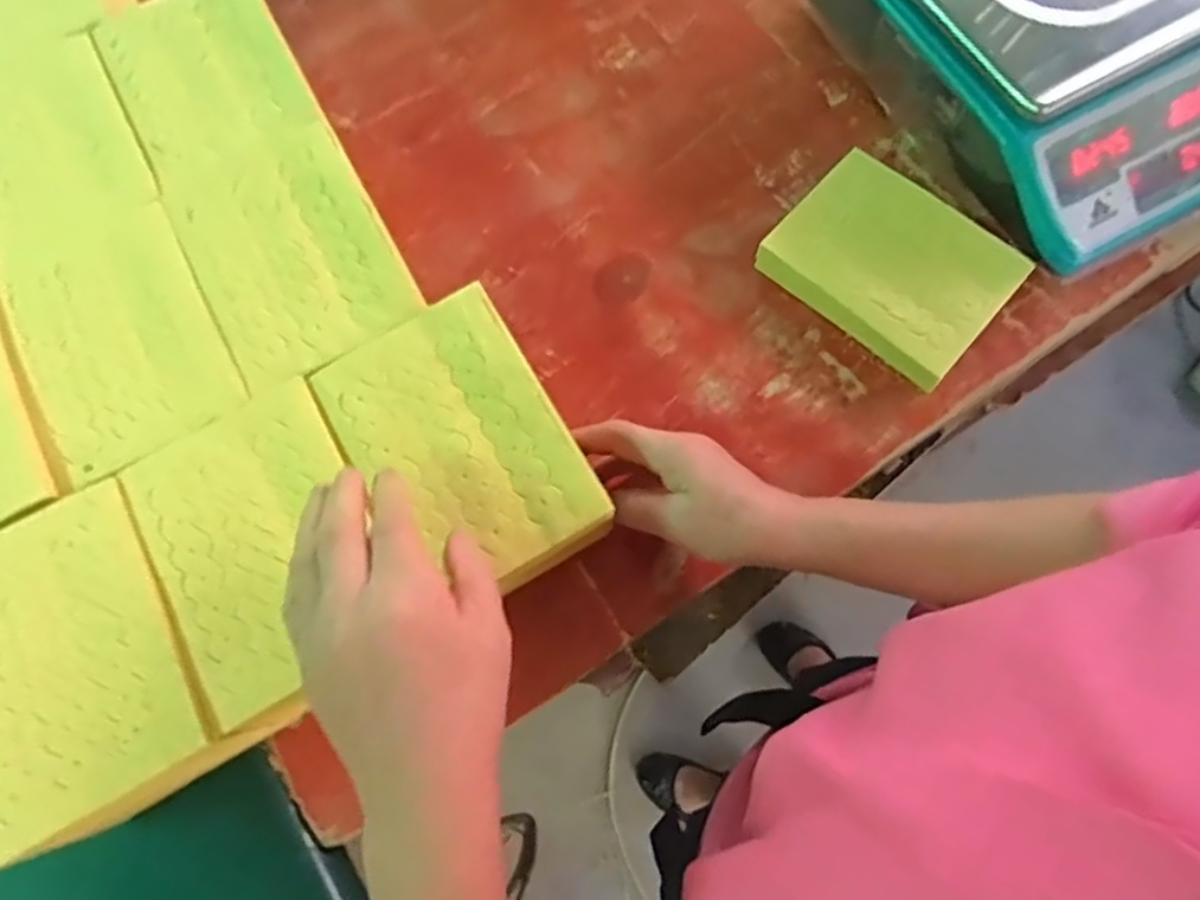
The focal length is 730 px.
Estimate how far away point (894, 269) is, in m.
0.530
